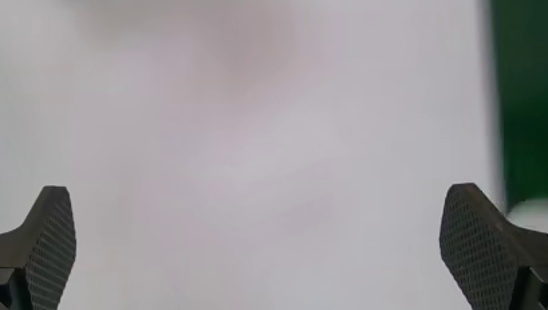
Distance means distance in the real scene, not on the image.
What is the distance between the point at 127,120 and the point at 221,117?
5.8 centimetres

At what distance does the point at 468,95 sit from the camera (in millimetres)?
399

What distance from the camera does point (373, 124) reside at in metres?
0.377

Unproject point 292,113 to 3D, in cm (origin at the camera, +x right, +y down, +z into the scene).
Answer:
(1.1, -2.6, 37.2)

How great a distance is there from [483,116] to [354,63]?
0.294ft

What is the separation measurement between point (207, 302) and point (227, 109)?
120 mm

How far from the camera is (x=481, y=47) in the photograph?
41.5cm

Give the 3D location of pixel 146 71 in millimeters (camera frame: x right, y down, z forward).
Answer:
(-82, -53, 367)

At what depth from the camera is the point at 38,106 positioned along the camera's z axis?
1.135ft

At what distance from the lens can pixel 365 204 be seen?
1.161 feet

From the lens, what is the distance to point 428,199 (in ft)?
1.190

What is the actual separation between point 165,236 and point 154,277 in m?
0.024

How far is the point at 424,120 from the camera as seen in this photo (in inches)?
15.16

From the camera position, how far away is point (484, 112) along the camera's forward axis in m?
0.395

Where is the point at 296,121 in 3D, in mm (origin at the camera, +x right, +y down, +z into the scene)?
(13, -21, 370)

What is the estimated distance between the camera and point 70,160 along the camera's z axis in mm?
335

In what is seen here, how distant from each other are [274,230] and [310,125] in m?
0.073

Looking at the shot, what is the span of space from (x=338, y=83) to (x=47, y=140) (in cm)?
18.6
